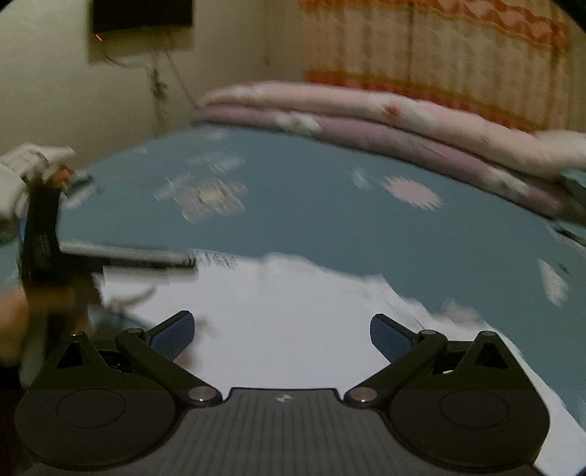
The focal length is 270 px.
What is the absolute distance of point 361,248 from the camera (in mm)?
435

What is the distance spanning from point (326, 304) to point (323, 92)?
866 mm

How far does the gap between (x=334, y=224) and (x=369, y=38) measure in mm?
2180

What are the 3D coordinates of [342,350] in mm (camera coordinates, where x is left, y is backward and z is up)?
(-66, -287, -112)

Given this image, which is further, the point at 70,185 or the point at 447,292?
the point at 70,185

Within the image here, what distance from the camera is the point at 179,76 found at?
1.490m

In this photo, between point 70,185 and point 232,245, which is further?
point 70,185

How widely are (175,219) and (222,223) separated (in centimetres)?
10.3

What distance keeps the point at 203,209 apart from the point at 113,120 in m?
1.332

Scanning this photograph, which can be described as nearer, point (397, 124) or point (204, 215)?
point (204, 215)

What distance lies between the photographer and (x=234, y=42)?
1.707 meters

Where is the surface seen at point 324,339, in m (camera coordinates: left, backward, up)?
(-0.046, -0.300, -0.102)

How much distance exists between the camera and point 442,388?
54mm

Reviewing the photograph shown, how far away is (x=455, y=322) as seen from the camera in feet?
1.008

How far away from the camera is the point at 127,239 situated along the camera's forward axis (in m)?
0.458

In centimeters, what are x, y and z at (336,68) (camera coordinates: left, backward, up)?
(-46.8, -202.1, 164.8)

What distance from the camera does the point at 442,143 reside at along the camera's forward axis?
2.321 feet

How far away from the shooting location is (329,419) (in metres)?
0.050

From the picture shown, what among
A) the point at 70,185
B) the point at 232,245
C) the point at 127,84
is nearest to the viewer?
the point at 232,245

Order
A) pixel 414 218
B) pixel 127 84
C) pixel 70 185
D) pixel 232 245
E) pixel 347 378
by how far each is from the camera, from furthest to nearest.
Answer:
1. pixel 127 84
2. pixel 70 185
3. pixel 414 218
4. pixel 232 245
5. pixel 347 378

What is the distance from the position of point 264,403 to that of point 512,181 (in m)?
0.913

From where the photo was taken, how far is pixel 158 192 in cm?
60.6

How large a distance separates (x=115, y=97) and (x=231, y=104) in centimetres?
79.3
